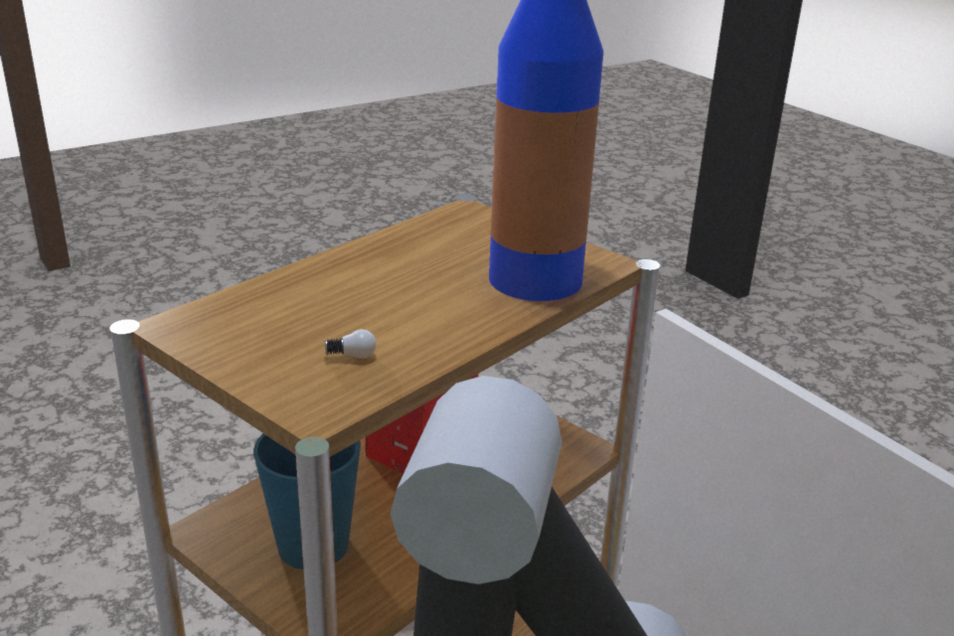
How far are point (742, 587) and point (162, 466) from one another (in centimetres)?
178.5

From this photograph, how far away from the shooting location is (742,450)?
1.335 metres

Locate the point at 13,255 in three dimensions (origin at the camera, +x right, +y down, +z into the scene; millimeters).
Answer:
(-1785, -239, 3817)

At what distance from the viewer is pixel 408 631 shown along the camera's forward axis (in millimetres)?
970

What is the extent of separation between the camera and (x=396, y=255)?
836 millimetres

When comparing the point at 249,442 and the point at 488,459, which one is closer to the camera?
the point at 488,459

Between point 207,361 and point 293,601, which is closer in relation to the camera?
point 207,361

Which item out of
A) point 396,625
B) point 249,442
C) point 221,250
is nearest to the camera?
point 396,625

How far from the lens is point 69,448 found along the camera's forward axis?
108.38 inches

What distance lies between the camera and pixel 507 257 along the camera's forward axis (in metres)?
0.764

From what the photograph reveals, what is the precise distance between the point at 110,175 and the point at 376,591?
4.262m

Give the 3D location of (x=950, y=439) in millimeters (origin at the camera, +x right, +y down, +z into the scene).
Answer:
(1398, 359, 2928)

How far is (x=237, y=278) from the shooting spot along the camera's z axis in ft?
12.160

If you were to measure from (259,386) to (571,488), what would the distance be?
1.097 ft

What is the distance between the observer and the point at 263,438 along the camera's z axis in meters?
0.762

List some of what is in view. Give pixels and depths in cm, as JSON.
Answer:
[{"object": "bulb", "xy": [353, 345], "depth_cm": 67.5}]

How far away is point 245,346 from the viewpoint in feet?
2.285

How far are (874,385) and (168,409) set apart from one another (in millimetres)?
2203
